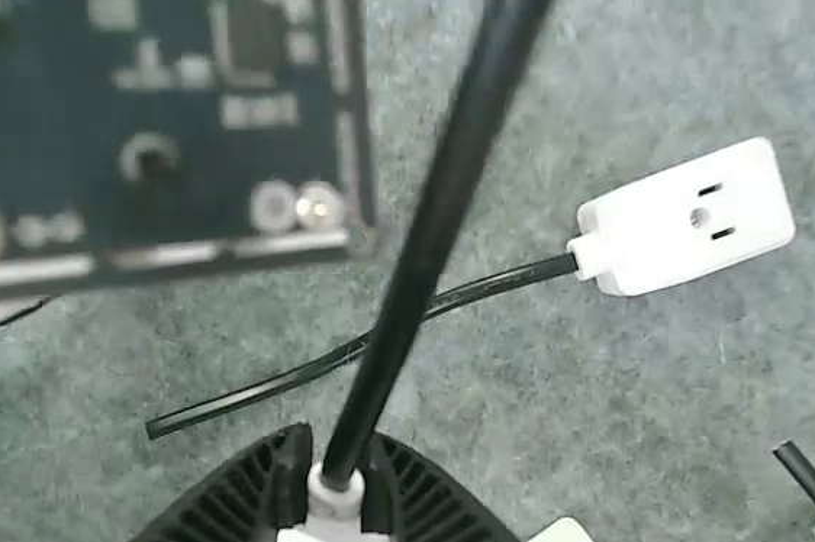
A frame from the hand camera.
What's the white socket's width? Roughly 3.0 centimeters.
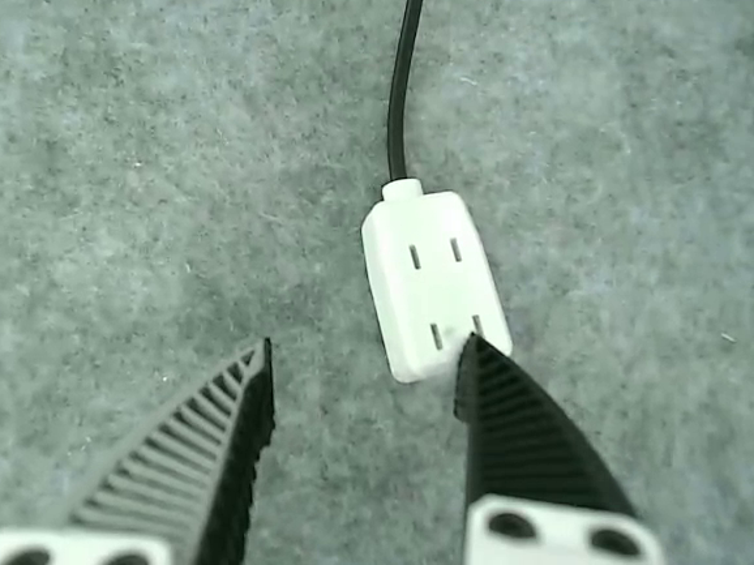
What's the white outlet socket's width? Roughly 3.4 centimeters.
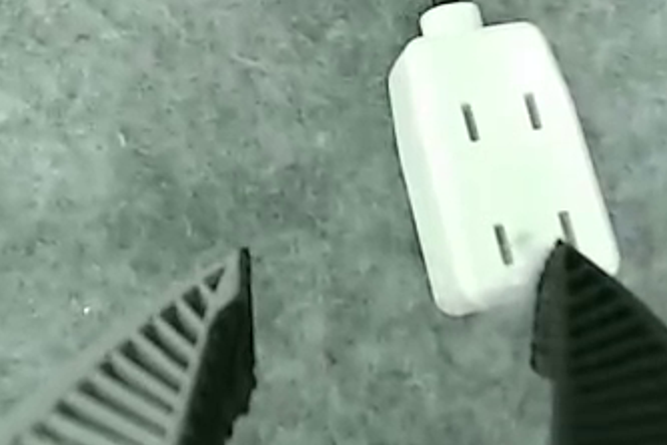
What's the outlet socket's width? Roughly 3.3 centimeters.
